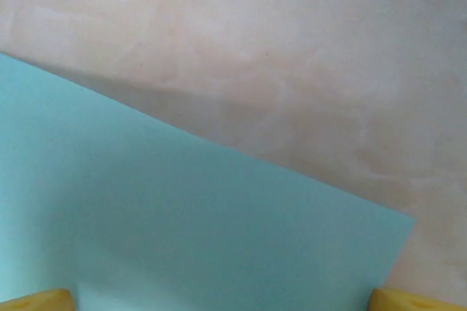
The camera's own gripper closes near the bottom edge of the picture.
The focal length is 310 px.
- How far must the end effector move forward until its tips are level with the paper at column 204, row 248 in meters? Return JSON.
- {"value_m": 0.007}
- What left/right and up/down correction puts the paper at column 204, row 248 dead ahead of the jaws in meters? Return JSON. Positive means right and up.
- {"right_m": -0.005, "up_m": 0.016}
